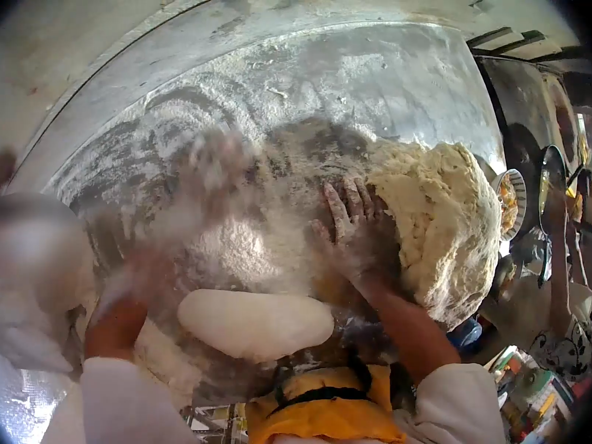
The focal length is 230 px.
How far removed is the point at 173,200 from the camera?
1.159ft

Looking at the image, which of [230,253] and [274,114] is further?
[230,253]

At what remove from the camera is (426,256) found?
0.975ft

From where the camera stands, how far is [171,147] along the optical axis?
33.8cm

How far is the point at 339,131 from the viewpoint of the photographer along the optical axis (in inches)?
14.01

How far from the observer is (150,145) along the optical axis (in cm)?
33.1

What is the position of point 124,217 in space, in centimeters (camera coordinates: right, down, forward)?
(-33.8, -1.1, 35.5)

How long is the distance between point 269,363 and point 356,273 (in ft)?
1.045

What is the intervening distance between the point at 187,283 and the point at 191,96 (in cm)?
35.0

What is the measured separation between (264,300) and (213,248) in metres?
0.133

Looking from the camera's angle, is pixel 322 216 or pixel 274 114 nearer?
pixel 274 114

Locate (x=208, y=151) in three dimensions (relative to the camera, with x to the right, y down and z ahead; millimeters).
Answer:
(-133, -108, 319)

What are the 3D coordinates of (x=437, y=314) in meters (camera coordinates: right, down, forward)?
(0.272, 0.173, 0.345)

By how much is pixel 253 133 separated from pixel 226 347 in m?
0.368

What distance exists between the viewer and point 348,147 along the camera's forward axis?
1.192 feet

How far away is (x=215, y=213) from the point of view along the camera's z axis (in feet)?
1.122

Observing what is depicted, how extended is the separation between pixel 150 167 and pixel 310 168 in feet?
0.941

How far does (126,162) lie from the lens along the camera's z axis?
33.3cm

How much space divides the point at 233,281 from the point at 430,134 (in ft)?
1.567

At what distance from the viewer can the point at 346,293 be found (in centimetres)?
42.2
